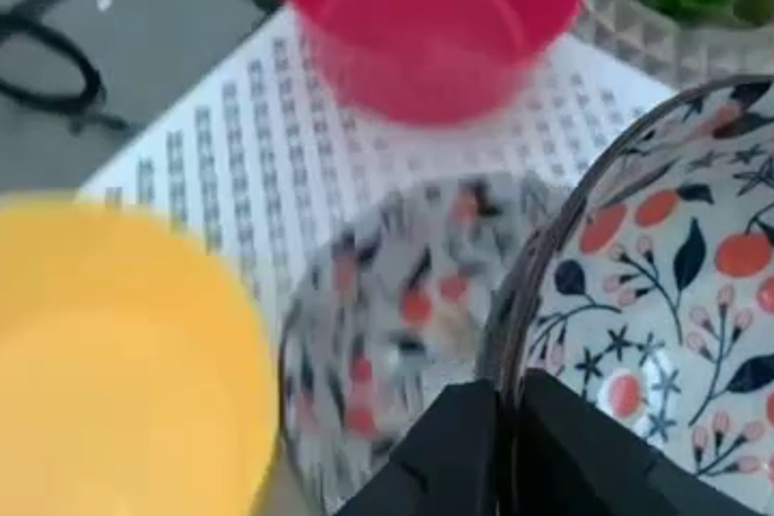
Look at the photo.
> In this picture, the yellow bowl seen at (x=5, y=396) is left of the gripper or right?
Left.
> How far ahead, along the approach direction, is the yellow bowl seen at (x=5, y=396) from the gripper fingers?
6.6 cm.
